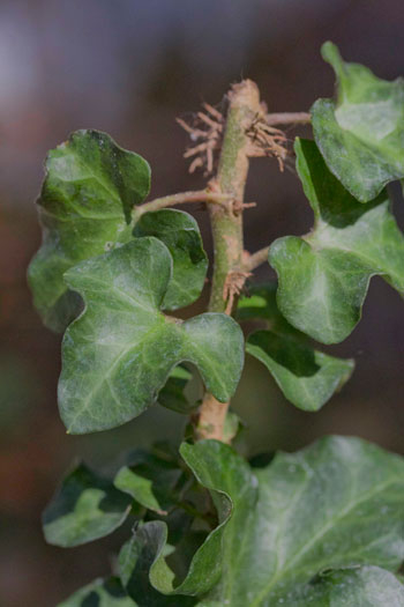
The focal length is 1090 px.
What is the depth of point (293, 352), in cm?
19.1
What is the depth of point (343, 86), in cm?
19.0
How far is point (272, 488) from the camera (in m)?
0.20
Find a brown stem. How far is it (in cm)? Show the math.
Pixel: (227, 226)
Endpoints: (210, 437), (245, 80)
Size in the image = √((245 - 210)² + (437 - 80)²) = 359 px
Physical size ≈ 6.0 cm
Depth = focal length × physical size / size in the image = 1090 × 6.0 / 359 = 18.2 cm
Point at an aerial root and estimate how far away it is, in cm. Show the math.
Pixel: (204, 138)
Endpoints: (204, 174), (207, 103)
Size in the image = √((207 - 204)² + (174 - 103)²) = 71 px
Physical size ≈ 1.2 cm
Depth = focal length × physical size / size in the image = 1090 × 1.2 / 71 = 18.4 cm
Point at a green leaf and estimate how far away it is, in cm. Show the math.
Pixel: (81, 214)
Endpoints: (44, 320), (109, 138)
Size in the image = √((109 - 44)² + (320 - 138)²) = 193 px
Physical size ≈ 3.3 cm
Depth = focal length × physical size / size in the image = 1090 × 3.3 / 193 = 18.6 cm
